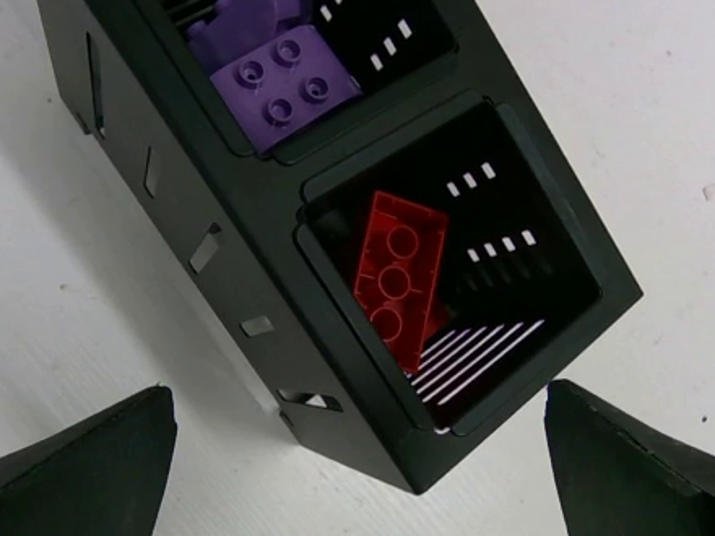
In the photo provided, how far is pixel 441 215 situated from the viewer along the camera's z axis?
0.815ft

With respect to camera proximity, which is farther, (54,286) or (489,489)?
(489,489)

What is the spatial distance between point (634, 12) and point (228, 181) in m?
0.347

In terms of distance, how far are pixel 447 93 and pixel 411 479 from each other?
4.55 inches

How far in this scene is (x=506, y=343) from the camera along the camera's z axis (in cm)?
22.2

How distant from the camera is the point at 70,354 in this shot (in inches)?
10.68

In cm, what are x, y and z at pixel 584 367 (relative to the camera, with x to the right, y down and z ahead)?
(13.0, 5.7, 35.9)

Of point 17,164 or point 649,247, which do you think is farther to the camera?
point 649,247

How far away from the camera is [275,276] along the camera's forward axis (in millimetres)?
173

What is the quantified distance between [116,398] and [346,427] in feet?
0.409

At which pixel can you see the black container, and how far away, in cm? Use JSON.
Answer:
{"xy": [184, 198], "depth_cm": 20.2}

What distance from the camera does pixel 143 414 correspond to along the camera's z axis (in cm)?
12.9

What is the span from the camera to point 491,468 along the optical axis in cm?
33.0

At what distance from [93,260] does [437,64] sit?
0.170 metres

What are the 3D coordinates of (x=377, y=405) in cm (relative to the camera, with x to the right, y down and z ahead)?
(0.6, 3.8, 17.7)

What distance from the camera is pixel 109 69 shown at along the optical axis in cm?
18.6

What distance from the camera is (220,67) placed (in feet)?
0.786

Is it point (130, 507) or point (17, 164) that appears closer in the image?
point (130, 507)
